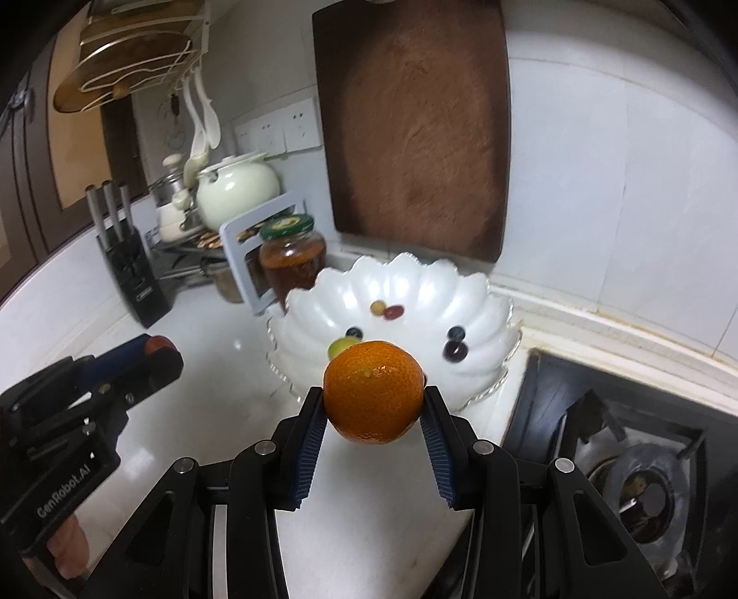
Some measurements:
If you measured from the camera, how much farther would point (139, 428) be than point (242, 471)? In inches, please. No need to be exact. Say it as you would aloud.
Eight inches.
From the camera's point of view, is point (361, 355) more than 6.3 inches away? True or false?
False.
How far does point (371, 322) lie from the point of view of this shot? In inches, please. No need to be exact. Say it as you would aloud.
Sixteen inches.
hey which is further back, point (328, 92) or point (384, 438)
Point (328, 92).
